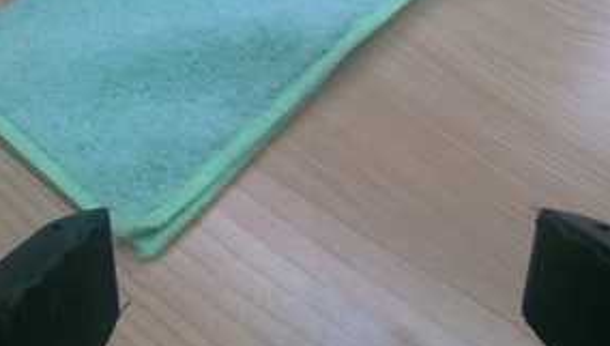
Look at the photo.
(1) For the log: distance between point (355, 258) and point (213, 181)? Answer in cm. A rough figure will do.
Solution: Approx. 5 centimetres.
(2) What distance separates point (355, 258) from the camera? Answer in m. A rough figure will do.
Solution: Approx. 0.15 metres.
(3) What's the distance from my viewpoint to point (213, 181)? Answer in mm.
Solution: Approx. 157 millimetres.
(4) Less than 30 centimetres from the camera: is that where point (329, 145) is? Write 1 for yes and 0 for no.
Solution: 1
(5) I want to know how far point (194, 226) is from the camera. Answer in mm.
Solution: Approx. 153 millimetres.
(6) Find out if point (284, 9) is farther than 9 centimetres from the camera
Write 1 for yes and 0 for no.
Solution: 1
